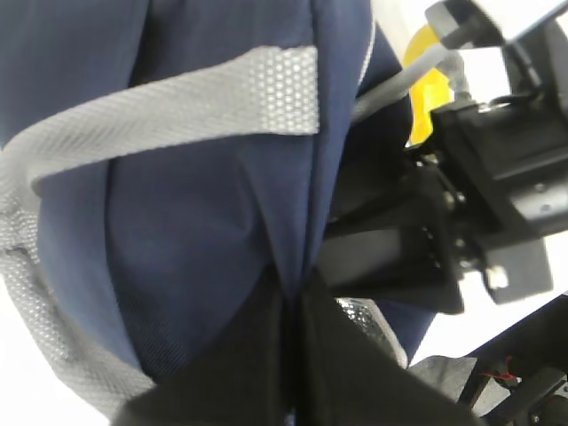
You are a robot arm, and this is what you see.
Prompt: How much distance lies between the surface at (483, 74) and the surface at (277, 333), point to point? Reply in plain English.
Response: Between the surface at (483, 74) and the surface at (277, 333), the distance is 0.441 meters.

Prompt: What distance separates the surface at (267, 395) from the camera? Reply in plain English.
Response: The photo places the surface at (267, 395) at a depth of 0.061 meters.

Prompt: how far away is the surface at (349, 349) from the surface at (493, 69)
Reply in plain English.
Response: The distance separating the surface at (493, 69) and the surface at (349, 349) is roughly 0.454 meters.

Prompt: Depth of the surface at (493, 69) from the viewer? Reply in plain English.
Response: The z-distance from the camera to the surface at (493, 69) is 0.451 meters.

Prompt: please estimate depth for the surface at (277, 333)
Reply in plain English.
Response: The camera is separated from the surface at (277, 333) by 0.084 meters.

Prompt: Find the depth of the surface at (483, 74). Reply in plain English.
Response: The camera is separated from the surface at (483, 74) by 0.445 meters.

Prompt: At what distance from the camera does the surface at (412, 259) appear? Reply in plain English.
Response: In this image, the depth of the surface at (412, 259) is roughly 0.172 meters.

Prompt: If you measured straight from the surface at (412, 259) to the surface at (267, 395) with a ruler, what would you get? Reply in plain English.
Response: The vector from the surface at (412, 259) to the surface at (267, 395) has a length of 0.123 meters.

